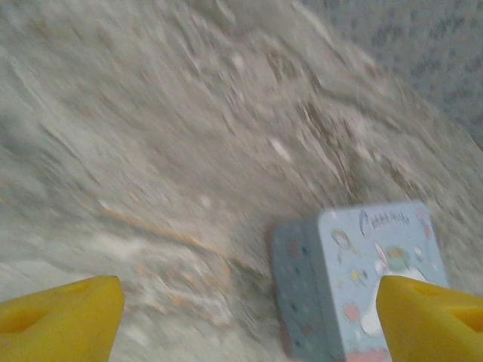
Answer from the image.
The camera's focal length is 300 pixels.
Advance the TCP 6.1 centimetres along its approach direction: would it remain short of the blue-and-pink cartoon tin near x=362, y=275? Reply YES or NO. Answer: YES
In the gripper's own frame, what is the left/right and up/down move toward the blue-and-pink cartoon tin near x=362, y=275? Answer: Move 9.3 centimetres right and 10.1 centimetres down.
